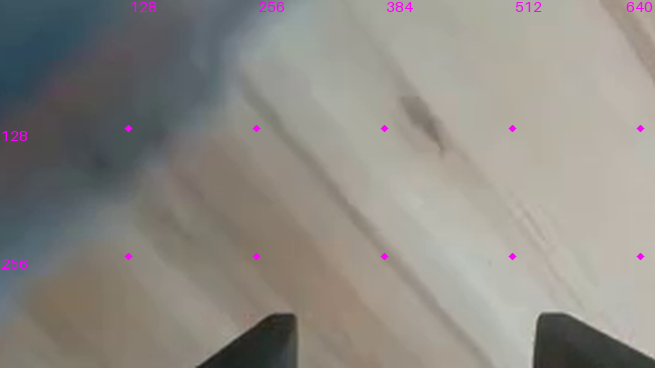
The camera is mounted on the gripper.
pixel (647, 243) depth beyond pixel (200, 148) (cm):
3.8
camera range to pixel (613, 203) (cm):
17.5
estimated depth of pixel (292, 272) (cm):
15.0
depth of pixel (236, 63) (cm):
14.3
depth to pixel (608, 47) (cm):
17.2
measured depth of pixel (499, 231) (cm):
16.5
